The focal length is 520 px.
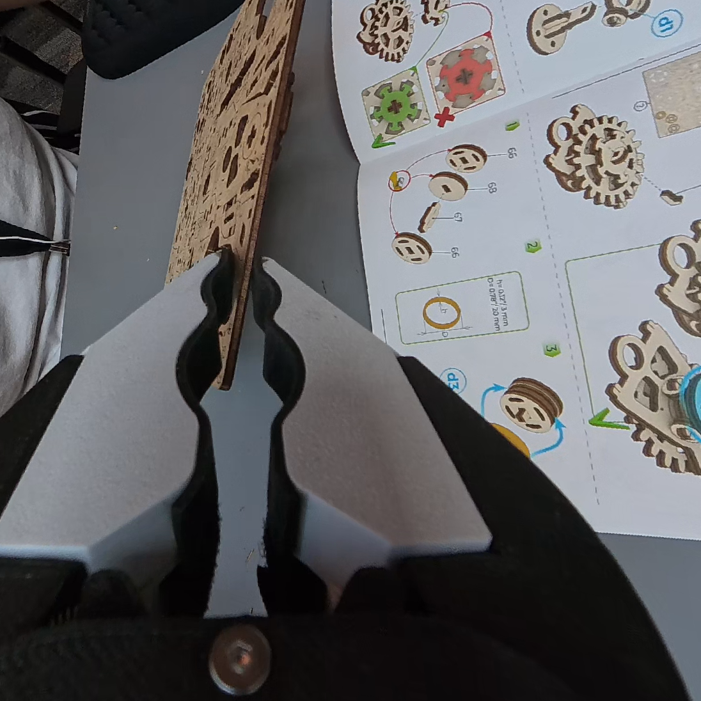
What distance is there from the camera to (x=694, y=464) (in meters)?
0.18

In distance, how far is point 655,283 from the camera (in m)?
0.18

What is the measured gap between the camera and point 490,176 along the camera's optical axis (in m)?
0.21

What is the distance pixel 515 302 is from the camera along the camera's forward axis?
0.20 meters

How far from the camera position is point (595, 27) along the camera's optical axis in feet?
0.62

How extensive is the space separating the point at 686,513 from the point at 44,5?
126.5 centimetres

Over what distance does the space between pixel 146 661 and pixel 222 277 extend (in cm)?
8.4

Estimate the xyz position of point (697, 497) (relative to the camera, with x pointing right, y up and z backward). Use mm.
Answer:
(96, -40, -177)

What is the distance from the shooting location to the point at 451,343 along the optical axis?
0.696ft

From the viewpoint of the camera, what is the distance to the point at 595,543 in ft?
0.24

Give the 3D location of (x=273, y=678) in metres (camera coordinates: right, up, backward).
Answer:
(-0.008, -0.031, -0.052)

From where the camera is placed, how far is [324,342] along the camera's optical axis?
10.0cm

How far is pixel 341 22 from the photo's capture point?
0.759ft

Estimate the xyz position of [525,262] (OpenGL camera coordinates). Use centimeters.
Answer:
(6.0, 3.4, -20.1)
